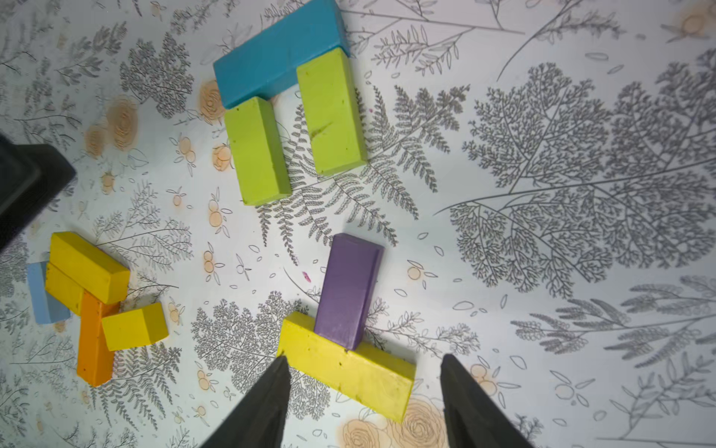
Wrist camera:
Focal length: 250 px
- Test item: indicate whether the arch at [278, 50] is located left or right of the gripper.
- Left.
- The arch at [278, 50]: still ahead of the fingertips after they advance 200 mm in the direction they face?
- No.
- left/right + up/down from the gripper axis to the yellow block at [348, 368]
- Left by 9 mm; down by 54 mm.
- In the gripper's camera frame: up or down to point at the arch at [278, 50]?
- Up.
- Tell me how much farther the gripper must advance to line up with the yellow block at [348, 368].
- Roughly 39 mm.
